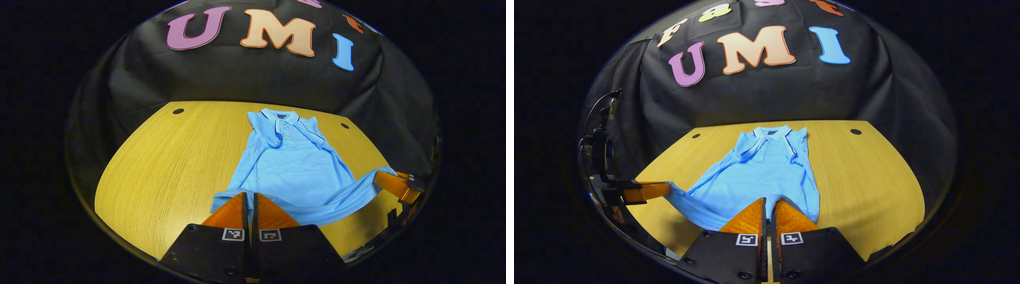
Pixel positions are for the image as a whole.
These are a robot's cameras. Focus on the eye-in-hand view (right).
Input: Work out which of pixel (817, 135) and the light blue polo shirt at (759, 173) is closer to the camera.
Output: light blue polo shirt at (759, 173)
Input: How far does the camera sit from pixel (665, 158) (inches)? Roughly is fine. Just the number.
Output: 19
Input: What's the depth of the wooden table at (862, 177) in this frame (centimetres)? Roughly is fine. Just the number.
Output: 26
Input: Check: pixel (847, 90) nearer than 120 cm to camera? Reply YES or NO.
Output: YES
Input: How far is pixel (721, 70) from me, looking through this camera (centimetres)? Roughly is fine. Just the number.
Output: 49
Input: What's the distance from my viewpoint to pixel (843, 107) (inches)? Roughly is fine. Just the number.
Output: 22
